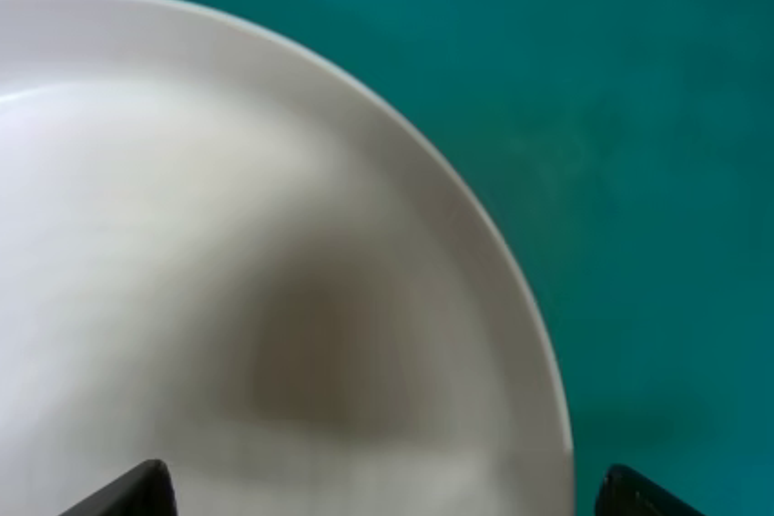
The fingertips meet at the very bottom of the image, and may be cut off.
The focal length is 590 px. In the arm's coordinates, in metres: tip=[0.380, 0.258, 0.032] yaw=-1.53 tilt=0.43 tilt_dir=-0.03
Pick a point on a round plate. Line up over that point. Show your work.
Round plate: at (159, 259)
Going straight down, the gripper lands at: (377, 442)
Offset right in the picture ≈ -0.046 m
Offset up in the picture ≈ 0.038 m
Picture right, in the arm's axes = (cos(yaw), sin(yaw)) = (cos(-1.53), sin(-1.53)) = (0.041, -0.999)
Picture up, in the arm's axes = (-sin(yaw), cos(yaw)) = (0.999, 0.041)
Move = offset right · picture right + offset up · picture up = -0.046 · (0.041, -0.999) + 0.038 · (0.999, 0.041) = (0.036, 0.048) m
Target = tip + move = (0.380, 0.258) + (0.036, 0.048) = (0.416, 0.306) m
Distance to move = √(0.036² + 0.048²) = 0.060 m
Lined up already (within 0.02 m)? 0.060 ≥ 0.02, so no
